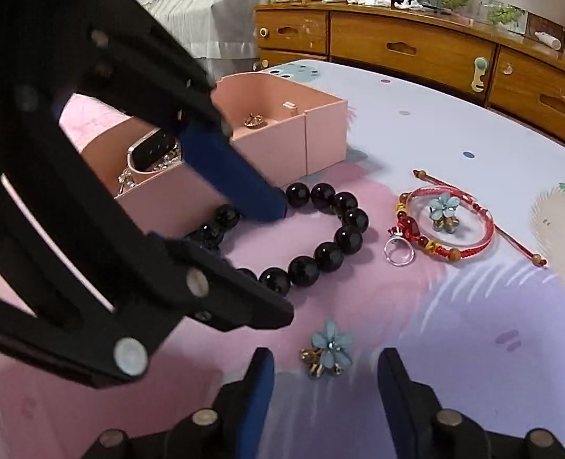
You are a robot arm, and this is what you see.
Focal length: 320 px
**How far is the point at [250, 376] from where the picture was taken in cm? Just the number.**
9.2

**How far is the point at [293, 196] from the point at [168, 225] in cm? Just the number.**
7.7

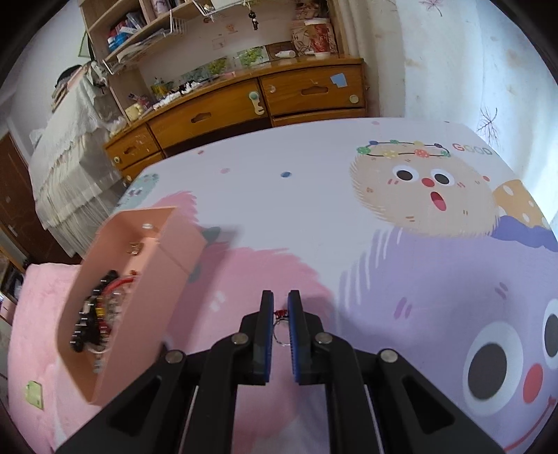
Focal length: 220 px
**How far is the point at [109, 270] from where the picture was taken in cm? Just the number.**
18.8

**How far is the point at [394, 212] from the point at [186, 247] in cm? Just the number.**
17.8

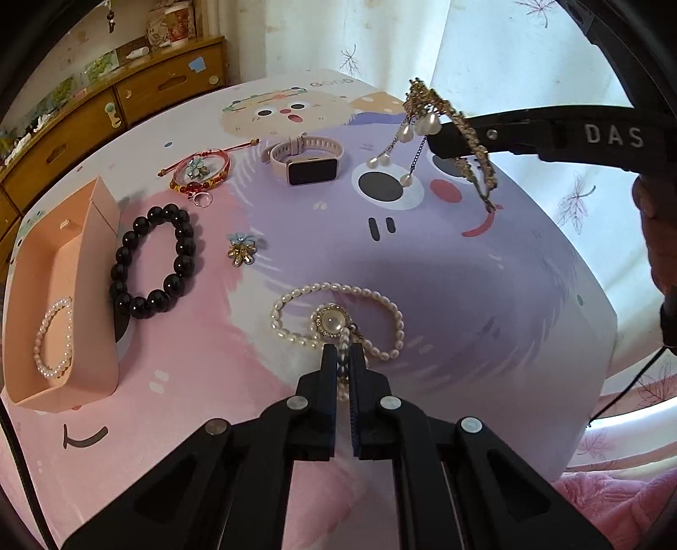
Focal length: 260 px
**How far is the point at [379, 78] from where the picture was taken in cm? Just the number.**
33.0

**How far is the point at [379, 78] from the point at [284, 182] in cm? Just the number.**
31.1

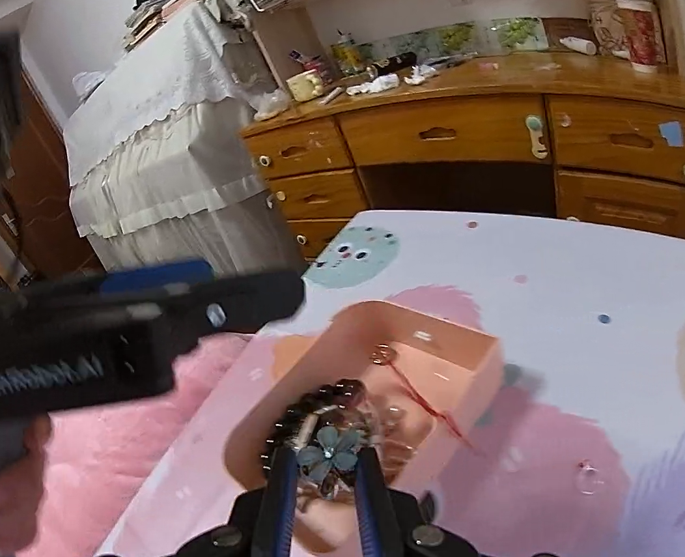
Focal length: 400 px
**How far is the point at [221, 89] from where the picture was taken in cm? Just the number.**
116.0

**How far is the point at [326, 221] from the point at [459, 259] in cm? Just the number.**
83.7

